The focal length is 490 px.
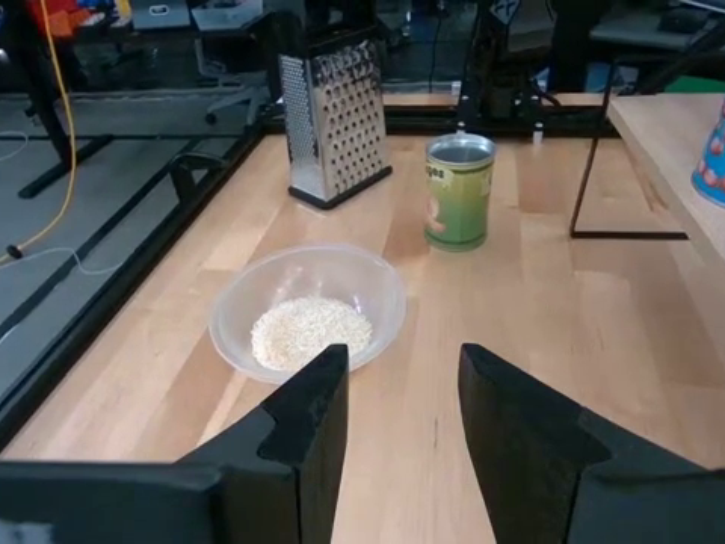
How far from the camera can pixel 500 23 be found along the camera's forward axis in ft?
2.047

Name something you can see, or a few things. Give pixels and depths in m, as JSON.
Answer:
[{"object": "metal grater", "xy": [334, 121], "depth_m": 0.553}]

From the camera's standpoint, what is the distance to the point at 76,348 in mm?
426

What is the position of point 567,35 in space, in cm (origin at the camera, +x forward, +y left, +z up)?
(90.2, -37.5, 43.5)

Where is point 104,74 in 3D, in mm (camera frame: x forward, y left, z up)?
(3553, 1896, 1447)

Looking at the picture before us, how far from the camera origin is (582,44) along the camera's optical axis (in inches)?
35.73

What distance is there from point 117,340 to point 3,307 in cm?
185.9

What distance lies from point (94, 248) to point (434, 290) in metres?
2.113

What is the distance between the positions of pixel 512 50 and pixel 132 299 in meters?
0.539

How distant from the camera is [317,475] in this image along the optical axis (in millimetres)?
69

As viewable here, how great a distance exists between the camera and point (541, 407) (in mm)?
74

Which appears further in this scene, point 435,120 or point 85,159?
point 85,159

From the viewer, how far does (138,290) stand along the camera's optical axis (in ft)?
1.631

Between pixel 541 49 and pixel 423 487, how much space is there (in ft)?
1.841

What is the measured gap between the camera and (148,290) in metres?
0.496

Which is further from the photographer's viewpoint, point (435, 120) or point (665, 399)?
point (435, 120)

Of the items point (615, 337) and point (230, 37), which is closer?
point (615, 337)

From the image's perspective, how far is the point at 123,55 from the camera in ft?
11.460
